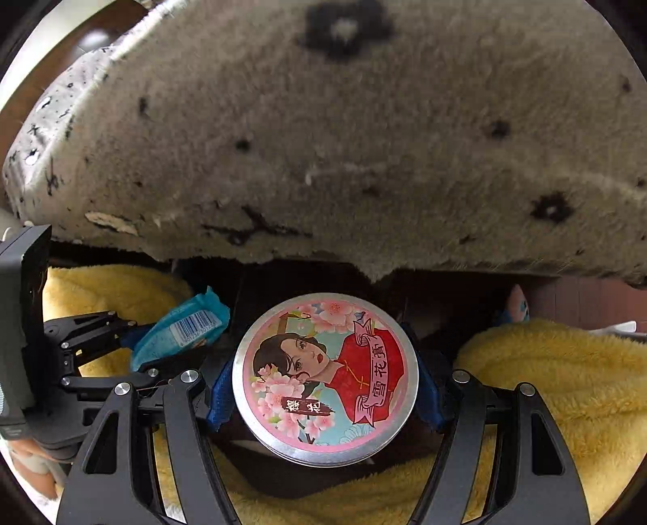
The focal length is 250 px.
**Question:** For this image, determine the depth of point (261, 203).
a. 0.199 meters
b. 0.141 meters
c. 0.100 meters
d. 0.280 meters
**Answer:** b

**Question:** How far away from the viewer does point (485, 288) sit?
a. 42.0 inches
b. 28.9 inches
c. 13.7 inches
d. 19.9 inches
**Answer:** c

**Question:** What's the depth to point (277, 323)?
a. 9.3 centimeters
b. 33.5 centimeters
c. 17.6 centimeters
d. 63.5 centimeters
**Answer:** a

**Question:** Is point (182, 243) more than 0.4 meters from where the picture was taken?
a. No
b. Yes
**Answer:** a

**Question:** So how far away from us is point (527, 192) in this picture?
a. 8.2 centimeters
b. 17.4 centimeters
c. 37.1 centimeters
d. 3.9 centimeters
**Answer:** a

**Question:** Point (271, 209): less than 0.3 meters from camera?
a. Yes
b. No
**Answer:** a

